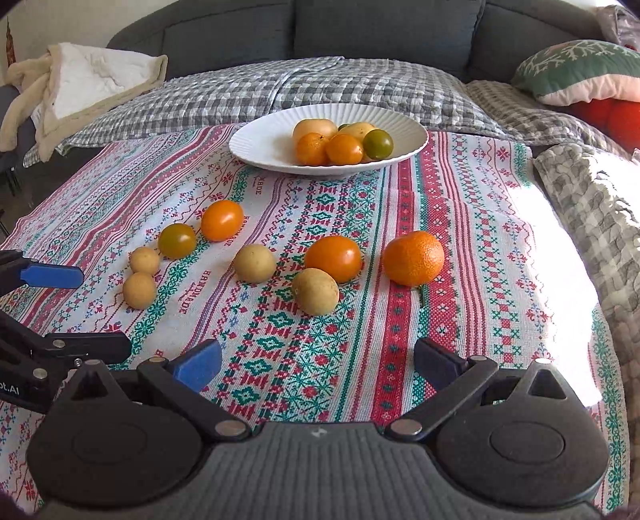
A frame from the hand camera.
depth at point 83,227: 27.1 centimetres
more distant of point 260,389 / point 546,285: point 546,285
deeper of point 256,180 and point 360,101: point 360,101
deeper object, point 528,328 vs point 183,231: point 183,231
distance from point 183,231 to point 83,227: 18.5 centimetres
point-to-point distance point 360,101–point 260,389: 40.3 centimetres
